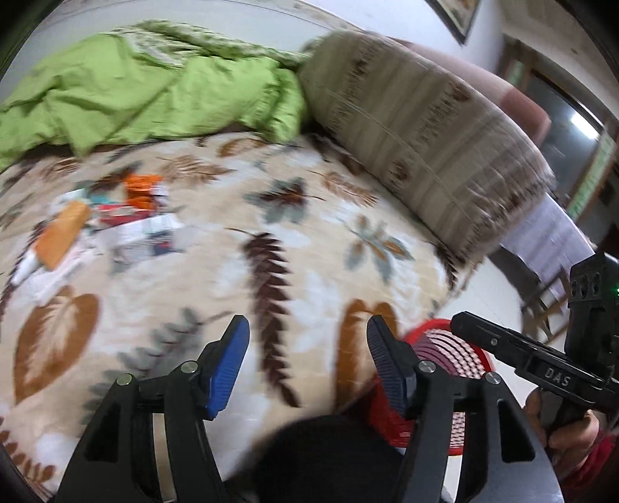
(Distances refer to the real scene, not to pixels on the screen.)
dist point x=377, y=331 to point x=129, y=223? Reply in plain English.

298 mm

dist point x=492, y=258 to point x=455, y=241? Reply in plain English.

1672 mm

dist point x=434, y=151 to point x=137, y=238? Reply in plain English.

564 mm

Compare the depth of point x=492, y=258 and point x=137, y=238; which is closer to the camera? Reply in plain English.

The closer one is point x=137, y=238.

